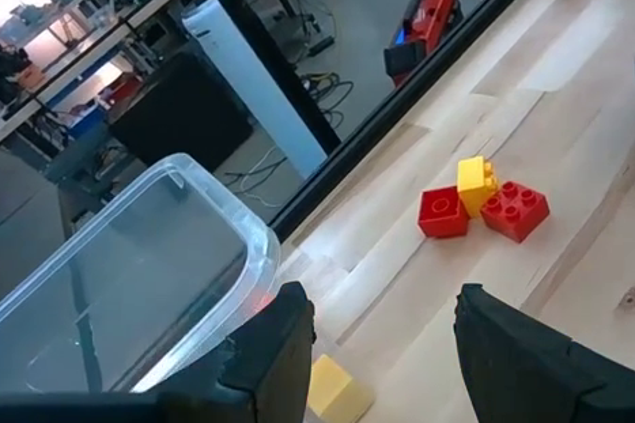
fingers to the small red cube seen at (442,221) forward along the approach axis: 21 cm
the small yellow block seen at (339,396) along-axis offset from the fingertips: 12 cm
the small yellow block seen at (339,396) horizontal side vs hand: Left
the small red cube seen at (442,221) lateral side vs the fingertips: Right
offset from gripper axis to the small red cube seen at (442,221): 6 cm right, 5 cm down
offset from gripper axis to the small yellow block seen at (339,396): 1 cm left, 13 cm down
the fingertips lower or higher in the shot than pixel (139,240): Lower
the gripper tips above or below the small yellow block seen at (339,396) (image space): Above
